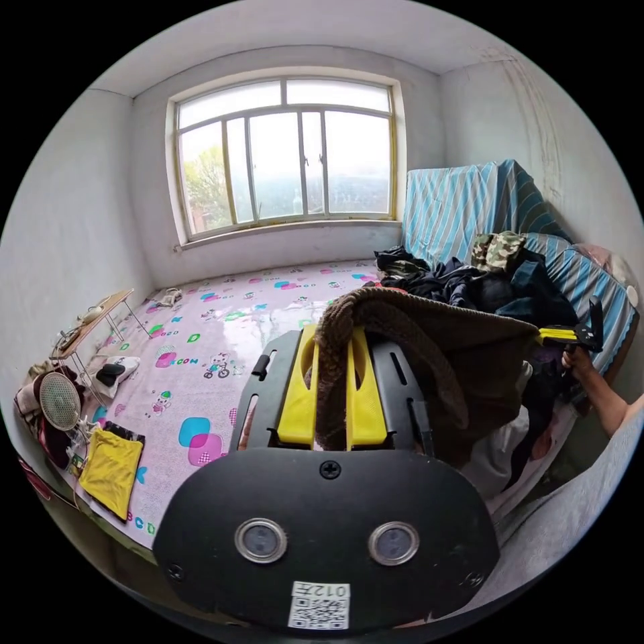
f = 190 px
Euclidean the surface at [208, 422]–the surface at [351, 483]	0.84 metres
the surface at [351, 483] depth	0.04 metres
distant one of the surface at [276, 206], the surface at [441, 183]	The surface at [276, 206]
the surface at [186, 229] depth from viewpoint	1.71 metres
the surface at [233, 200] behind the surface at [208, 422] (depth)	1.03 metres
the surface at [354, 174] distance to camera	1.68 metres
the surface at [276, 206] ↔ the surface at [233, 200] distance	0.50 metres
